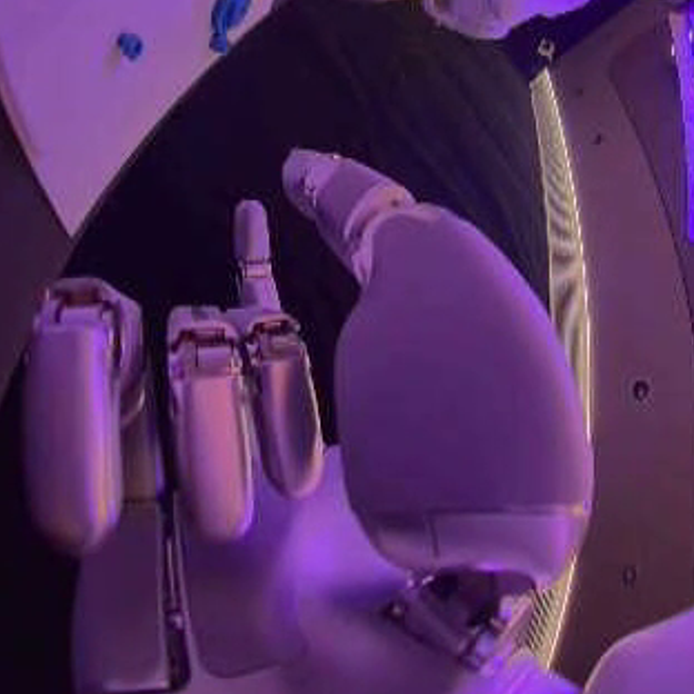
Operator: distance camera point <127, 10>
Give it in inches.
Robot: Relative to the camera, point <127, 10> sits at a depth of 4.0 in.
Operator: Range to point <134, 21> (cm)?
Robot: Point <134, 21> appears at a camera distance of 11.6 cm.
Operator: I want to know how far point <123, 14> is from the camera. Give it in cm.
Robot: The range from the camera to point <123, 14> is 10.2 cm.
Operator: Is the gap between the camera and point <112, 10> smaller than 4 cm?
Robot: Nope.
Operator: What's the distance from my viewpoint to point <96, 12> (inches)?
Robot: The camera is separated from point <96, 12> by 3.2 in.
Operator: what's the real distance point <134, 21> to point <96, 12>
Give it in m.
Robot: Going straight from point <134, 21> to point <96, 12> covers 0.045 m.
